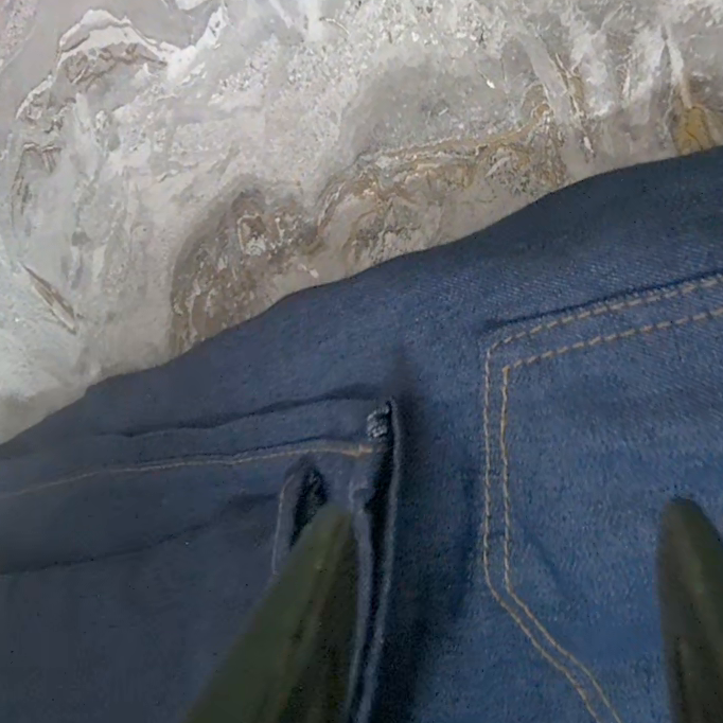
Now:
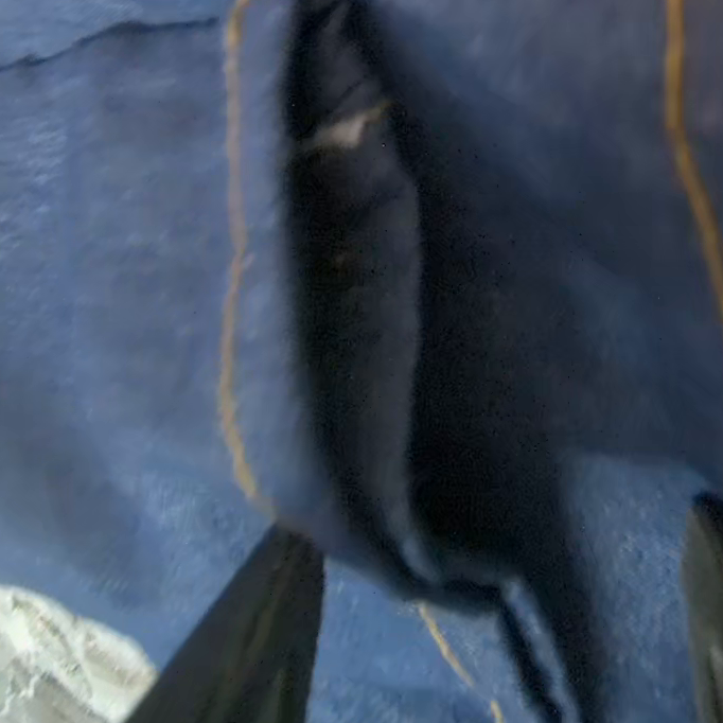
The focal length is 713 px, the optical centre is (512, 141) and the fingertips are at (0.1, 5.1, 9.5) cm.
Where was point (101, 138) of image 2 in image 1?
[222, 552]
